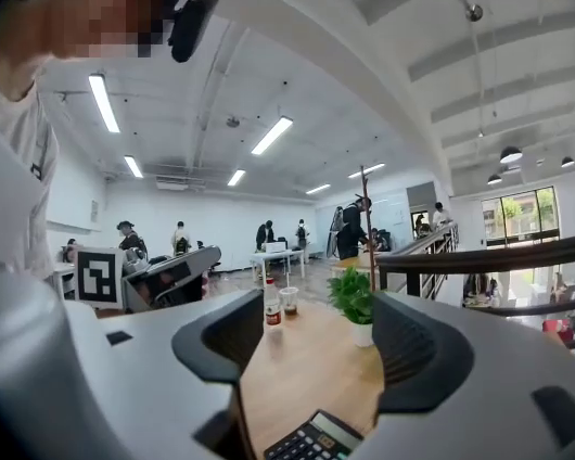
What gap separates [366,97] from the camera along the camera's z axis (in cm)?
88.7

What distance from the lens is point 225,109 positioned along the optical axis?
265.6 centimetres

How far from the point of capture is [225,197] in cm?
576.1

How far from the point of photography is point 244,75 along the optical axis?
76.05 inches

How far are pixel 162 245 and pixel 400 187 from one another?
25.367ft

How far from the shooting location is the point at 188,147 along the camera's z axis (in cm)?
360.1

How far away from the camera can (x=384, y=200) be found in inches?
190.13

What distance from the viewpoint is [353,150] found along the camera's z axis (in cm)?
445.9

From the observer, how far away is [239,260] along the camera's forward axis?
5.712 meters

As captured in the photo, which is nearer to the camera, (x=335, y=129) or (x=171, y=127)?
(x=171, y=127)

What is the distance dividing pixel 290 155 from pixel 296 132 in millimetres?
1187

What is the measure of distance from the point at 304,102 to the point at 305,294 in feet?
12.562

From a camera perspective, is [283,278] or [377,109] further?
[283,278]

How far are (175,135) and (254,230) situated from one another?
3.980 meters

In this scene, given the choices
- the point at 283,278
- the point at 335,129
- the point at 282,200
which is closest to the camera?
the point at 335,129

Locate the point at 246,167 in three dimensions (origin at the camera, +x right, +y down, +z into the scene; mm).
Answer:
(-1464, -2148, 5474)

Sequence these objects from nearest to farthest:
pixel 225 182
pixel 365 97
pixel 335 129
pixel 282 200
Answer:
pixel 365 97, pixel 335 129, pixel 225 182, pixel 282 200

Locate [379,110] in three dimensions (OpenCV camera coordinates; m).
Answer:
(0.736, -0.989, 1.008)

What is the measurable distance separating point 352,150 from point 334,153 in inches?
22.27

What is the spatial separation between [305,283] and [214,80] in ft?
14.397

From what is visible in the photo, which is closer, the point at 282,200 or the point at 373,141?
the point at 373,141

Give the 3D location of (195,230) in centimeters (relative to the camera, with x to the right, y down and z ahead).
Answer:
(-301.1, 6.1, 516.8)

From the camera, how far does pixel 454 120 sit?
7.292 feet
